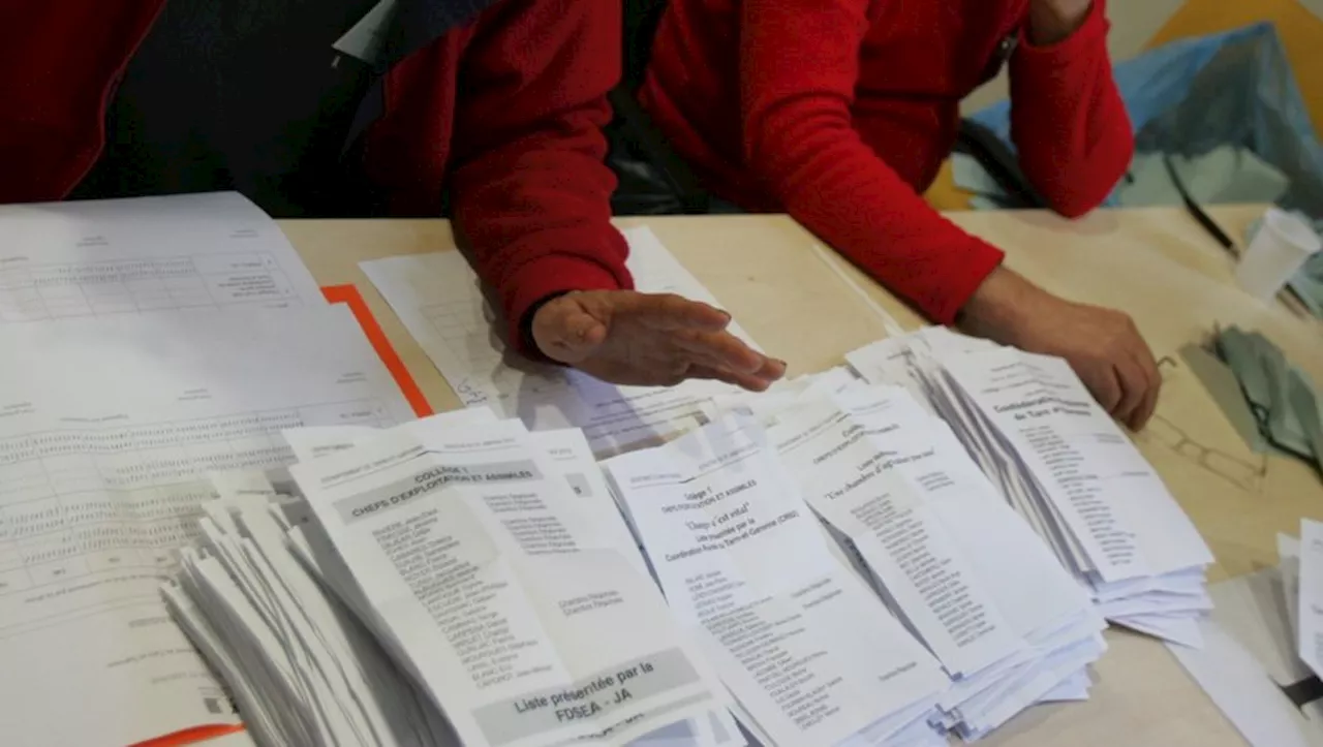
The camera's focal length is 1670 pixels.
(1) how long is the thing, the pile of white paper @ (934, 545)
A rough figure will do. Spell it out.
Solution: eight inches
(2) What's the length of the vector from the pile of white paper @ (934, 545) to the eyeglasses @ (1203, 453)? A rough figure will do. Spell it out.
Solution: eleven inches
